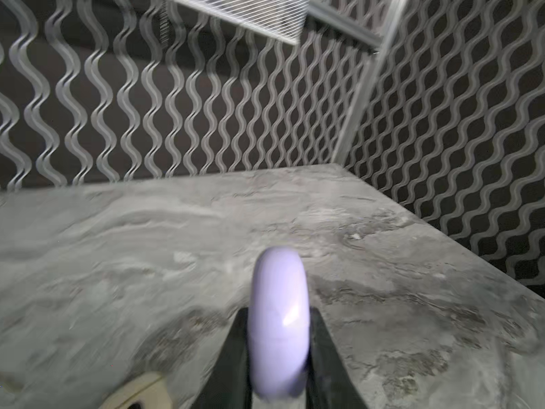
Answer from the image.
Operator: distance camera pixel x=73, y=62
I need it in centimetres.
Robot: The camera sees pixel x=73, y=62 at a depth of 37.2cm.
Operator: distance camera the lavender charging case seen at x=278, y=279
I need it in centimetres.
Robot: The camera sees the lavender charging case seen at x=278, y=279 at a depth of 7.9cm.
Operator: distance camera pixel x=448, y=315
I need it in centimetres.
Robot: The camera sees pixel x=448, y=315 at a depth of 38.8cm.
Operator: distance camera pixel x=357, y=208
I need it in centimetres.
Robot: The camera sees pixel x=357, y=208 at a depth of 61.9cm.
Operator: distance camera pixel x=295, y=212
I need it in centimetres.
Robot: The camera sees pixel x=295, y=212 at a depth of 52.9cm.
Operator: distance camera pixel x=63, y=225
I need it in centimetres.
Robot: The camera sees pixel x=63, y=225 at a depth of 35.2cm.
